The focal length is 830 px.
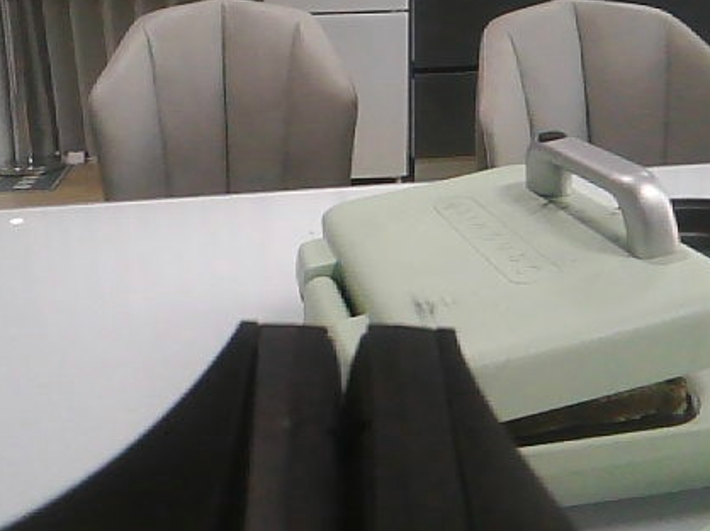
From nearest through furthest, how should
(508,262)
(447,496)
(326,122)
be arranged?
(447,496) → (508,262) → (326,122)

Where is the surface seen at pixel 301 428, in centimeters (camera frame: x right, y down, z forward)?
(-0.6, 1.8, 9.2)

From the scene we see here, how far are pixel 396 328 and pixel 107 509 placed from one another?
1.96 inches

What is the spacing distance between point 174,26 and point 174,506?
1.581 meters

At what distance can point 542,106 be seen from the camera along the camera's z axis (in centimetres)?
139.9

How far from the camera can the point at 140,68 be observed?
1.507 meters

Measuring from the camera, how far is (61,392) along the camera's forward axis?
1.773 ft

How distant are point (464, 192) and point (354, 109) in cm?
99.6

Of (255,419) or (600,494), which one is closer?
(255,419)

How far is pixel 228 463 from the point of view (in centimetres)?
8.1

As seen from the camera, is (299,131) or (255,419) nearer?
(255,419)

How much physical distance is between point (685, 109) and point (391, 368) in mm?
1437

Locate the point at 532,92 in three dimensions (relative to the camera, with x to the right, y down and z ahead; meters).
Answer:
(0.300, -0.292, 1.391)

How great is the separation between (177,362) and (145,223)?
0.308 m

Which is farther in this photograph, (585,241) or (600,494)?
(585,241)

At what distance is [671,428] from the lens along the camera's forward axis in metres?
0.386

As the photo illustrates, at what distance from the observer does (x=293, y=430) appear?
0.300ft

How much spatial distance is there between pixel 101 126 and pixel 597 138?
2.866 ft

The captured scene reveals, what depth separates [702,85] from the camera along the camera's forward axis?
1.382 metres

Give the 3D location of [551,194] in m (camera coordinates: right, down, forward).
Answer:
(0.119, -0.043, 0.506)

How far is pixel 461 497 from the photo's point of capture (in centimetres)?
8.0

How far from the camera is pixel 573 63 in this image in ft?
4.693

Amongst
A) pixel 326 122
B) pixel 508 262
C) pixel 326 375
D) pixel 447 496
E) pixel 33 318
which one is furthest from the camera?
pixel 326 122
